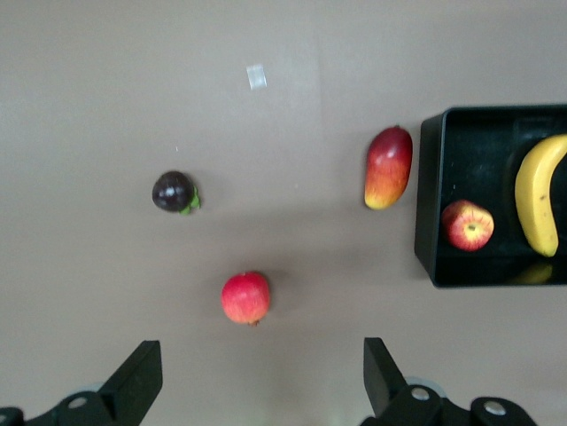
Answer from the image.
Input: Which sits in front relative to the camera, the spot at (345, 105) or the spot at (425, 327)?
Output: Comparing how far the spot at (345, 105) and the spot at (425, 327) are from the camera, the nearer is the spot at (345, 105).
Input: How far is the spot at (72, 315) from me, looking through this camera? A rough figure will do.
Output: The distance between the camera and the spot at (72, 315) comes out to 24 inches.
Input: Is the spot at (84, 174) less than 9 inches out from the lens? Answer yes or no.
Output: no
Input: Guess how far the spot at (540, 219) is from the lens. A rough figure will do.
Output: The distance between the camera and the spot at (540, 219) comes out to 20 inches.
